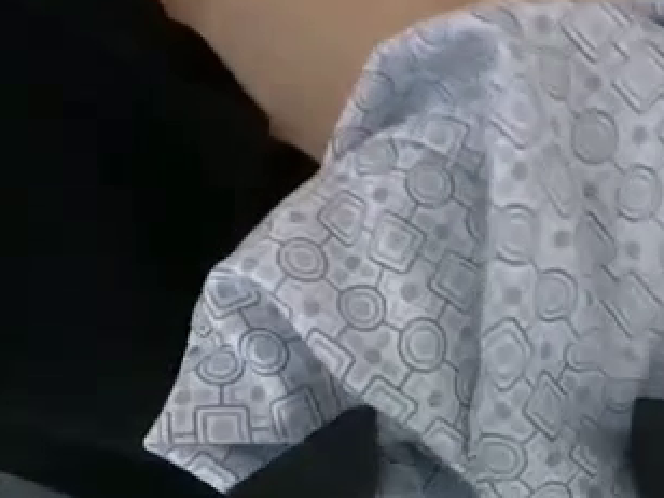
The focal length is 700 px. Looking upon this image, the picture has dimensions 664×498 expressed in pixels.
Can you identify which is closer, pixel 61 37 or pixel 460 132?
pixel 460 132

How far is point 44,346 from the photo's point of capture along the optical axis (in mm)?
158

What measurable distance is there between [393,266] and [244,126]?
0.248 ft

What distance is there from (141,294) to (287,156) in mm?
44

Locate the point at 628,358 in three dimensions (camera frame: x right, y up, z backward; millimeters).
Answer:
(43, -16, -94)

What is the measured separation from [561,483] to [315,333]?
41 mm

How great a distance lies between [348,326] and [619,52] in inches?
2.20

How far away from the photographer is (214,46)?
16.5cm

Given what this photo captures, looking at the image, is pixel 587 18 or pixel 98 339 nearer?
pixel 587 18

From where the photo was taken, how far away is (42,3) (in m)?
0.164

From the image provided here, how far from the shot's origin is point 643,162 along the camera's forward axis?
0.095 m

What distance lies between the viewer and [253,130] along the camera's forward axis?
0.541 feet

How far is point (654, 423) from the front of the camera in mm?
88

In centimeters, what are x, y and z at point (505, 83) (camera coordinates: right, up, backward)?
(2.5, 2.3, -9.8)

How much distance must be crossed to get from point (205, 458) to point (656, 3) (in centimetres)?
9.8

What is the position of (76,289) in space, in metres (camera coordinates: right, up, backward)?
(-0.054, -0.009, -0.159)

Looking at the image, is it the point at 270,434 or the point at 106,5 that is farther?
the point at 106,5

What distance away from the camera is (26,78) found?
0.162m

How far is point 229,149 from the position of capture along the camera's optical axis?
0.164 meters

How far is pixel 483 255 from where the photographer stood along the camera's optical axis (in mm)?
99
